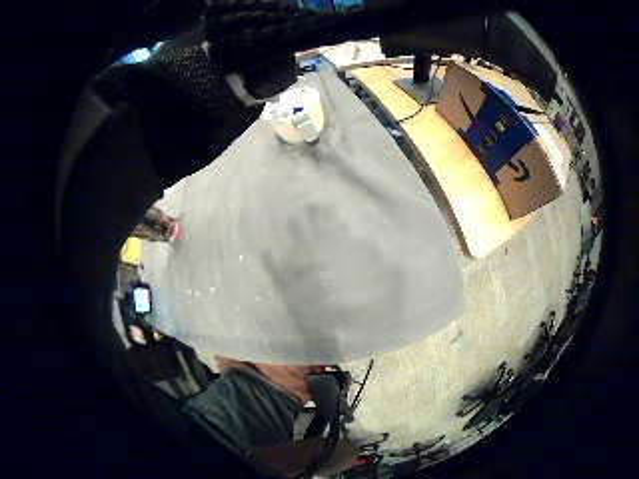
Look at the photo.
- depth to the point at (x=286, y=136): 34 cm.
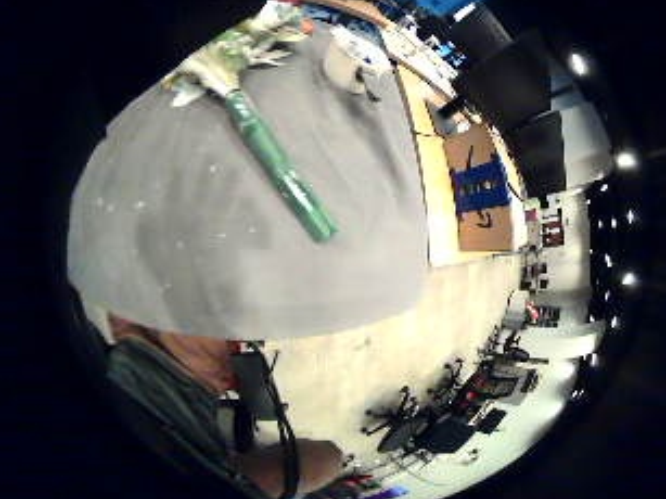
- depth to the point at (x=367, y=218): 26 cm.
